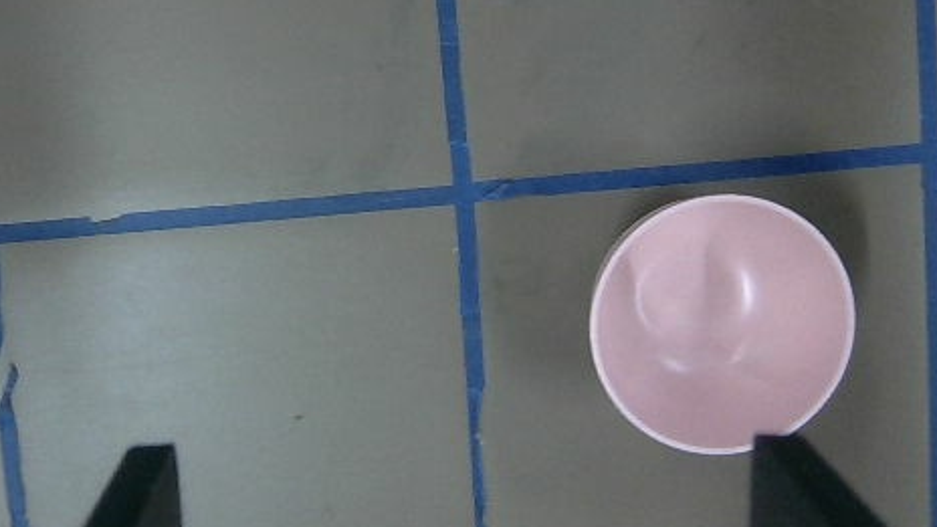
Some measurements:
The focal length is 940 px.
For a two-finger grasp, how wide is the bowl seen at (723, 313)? Around 12 cm, I'd say.
